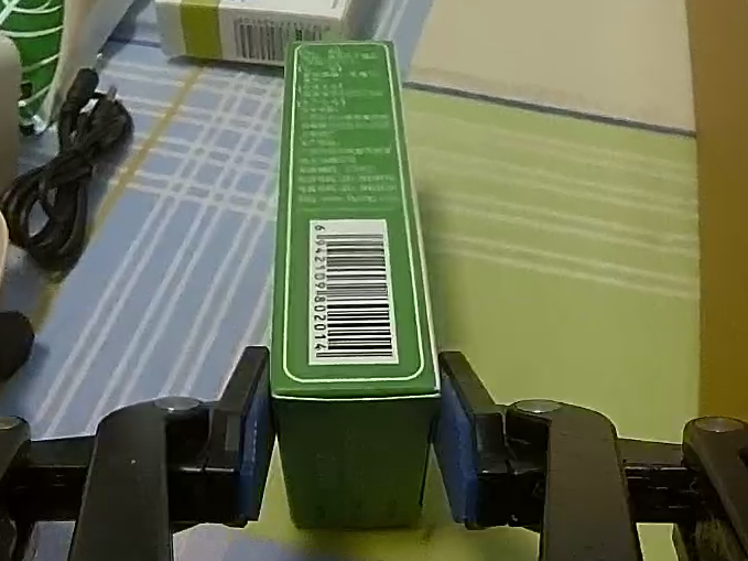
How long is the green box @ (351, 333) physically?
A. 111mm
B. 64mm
A
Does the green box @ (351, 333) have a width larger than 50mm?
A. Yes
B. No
B
